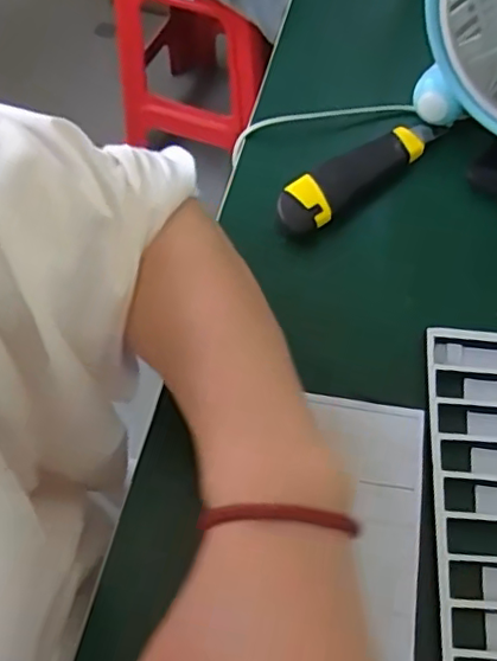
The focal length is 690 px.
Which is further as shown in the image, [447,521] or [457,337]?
[457,337]

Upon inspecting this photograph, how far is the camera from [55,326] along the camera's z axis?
32.7 cm

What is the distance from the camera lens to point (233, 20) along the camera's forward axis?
3.934 ft

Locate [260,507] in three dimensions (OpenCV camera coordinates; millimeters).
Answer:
(5, 66, 260)

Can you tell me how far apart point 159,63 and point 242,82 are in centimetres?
42.1

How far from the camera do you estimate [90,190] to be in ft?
1.074

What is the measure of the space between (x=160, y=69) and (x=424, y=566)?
1.563 m

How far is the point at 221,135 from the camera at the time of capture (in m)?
1.469

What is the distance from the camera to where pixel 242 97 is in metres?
1.362

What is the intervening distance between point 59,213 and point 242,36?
3.341 ft

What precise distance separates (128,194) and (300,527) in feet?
0.612

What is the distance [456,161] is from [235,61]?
87.2cm

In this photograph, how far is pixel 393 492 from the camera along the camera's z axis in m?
0.379

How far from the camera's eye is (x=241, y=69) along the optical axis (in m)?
1.292

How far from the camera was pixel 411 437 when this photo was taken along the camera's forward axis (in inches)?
15.76

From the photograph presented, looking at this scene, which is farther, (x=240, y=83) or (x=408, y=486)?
(x=240, y=83)

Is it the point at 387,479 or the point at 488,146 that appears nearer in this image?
the point at 387,479

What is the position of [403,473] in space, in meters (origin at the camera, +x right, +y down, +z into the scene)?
(0.088, 0.081, 0.385)

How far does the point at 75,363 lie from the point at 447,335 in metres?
0.234

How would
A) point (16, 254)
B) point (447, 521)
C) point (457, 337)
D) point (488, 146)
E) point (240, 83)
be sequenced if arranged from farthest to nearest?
point (240, 83)
point (488, 146)
point (457, 337)
point (447, 521)
point (16, 254)

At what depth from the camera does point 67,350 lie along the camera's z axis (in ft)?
1.105

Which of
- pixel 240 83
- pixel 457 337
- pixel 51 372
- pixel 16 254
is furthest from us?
pixel 240 83

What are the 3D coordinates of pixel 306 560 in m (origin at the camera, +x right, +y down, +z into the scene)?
(0.022, 0.085, 0.256)
